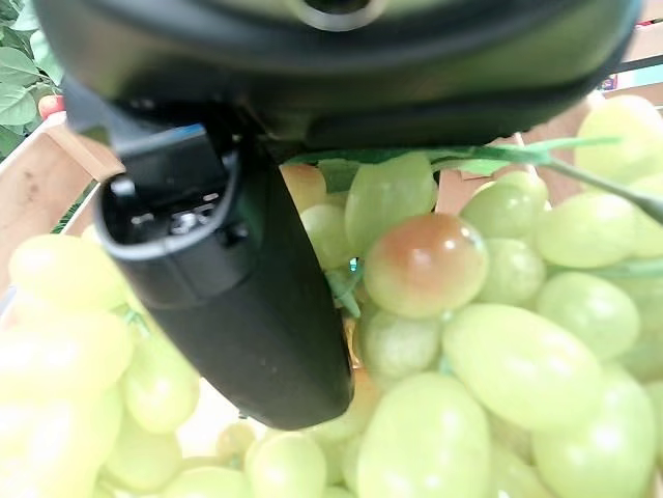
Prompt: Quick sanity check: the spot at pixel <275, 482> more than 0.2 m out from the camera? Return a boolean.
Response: False

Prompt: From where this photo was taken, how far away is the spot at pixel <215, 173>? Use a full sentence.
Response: From the lens, the spot at pixel <215, 173> is about 0.052 m away.

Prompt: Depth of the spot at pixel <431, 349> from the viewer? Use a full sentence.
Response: The spot at pixel <431, 349> appears at a camera distance of 0.077 m.

